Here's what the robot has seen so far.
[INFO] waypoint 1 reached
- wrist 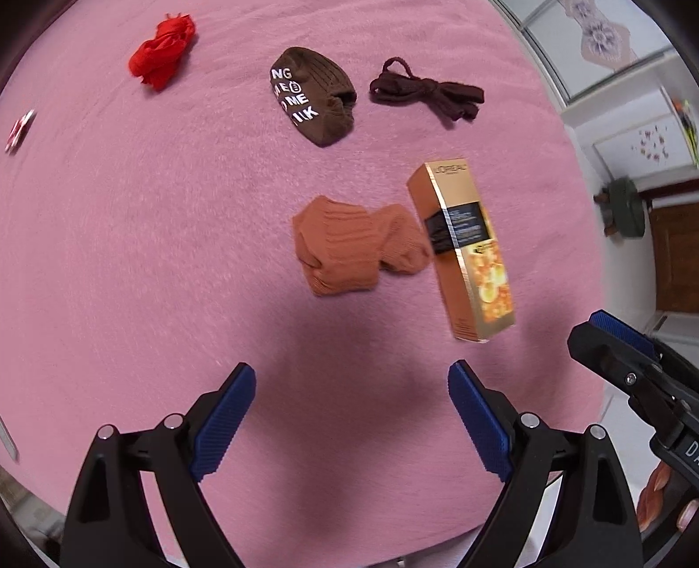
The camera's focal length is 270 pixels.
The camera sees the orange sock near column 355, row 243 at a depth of 15.0 cm.
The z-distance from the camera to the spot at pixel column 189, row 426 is 6.5 cm.
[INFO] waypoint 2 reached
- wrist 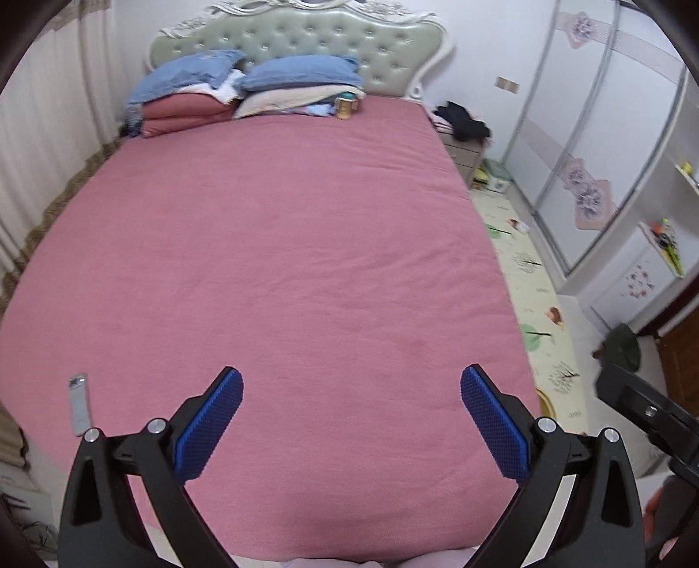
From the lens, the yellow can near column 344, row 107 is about 117.8 cm away.
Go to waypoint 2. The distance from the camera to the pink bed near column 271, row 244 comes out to 65.8 cm.
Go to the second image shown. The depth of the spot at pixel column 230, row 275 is 59.4 cm.
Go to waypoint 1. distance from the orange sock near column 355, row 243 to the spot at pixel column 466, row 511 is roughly 29.2 cm
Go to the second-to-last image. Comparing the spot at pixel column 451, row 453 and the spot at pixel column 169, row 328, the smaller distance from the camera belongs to the spot at pixel column 169, row 328.
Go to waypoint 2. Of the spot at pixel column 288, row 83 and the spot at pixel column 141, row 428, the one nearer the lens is the spot at pixel column 141, row 428.
